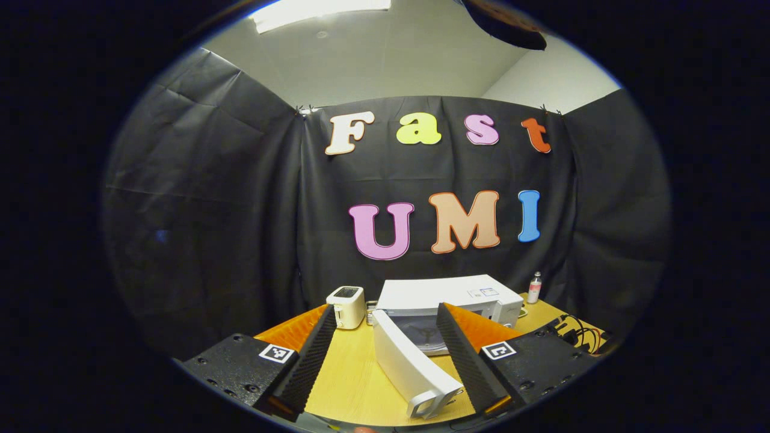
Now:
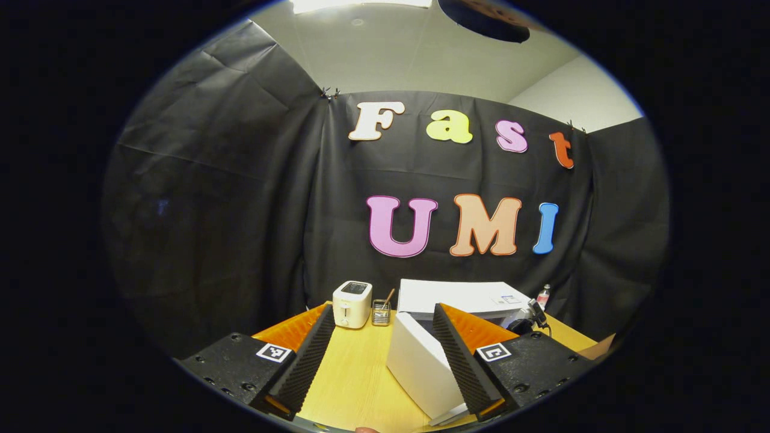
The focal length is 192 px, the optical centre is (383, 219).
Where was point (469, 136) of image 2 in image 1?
[438, 136]
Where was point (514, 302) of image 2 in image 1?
[492, 295]
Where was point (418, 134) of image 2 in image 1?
[389, 141]
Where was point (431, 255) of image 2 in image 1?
[415, 255]
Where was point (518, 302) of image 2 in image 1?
[496, 294]
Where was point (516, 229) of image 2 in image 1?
[496, 220]
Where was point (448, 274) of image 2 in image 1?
[434, 271]
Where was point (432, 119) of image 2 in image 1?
[401, 124]
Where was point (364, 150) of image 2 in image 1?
[340, 163]
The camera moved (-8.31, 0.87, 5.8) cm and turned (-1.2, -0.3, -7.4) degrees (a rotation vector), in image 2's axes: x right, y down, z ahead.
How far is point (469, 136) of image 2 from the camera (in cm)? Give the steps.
Same point in image 1: (438, 136)
Lens distortion: too large to triangulate
Depth by eye ~ 84.6 cm
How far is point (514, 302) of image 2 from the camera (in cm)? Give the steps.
Same point in image 1: (492, 295)
Lens distortion: too large to triangulate
Depth by eye ~ 39.3 cm
